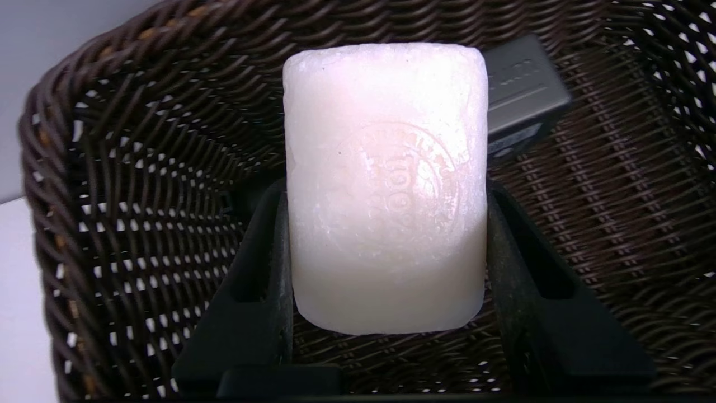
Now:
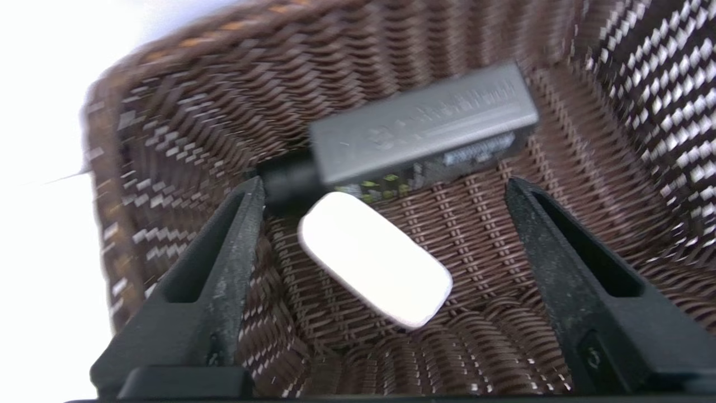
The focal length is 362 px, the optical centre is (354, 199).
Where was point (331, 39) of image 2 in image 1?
[321, 24]
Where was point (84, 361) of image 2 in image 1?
hidden
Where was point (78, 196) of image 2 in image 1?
hidden
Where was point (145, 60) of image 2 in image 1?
[97, 57]
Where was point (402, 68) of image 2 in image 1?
hidden
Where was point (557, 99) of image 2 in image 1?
[590, 85]
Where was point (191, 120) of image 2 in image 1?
[160, 126]
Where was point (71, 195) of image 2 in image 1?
hidden
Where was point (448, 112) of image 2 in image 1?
hidden
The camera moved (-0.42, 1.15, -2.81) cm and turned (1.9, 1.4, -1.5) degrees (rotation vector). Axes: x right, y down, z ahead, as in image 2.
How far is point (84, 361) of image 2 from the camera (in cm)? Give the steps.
Match in image 1: hidden, so can't triangulate
Estimated depth ≈ 24.4 cm
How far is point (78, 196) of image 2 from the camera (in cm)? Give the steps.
Match in image 1: hidden, so can't triangulate
Estimated depth ≈ 27.1 cm
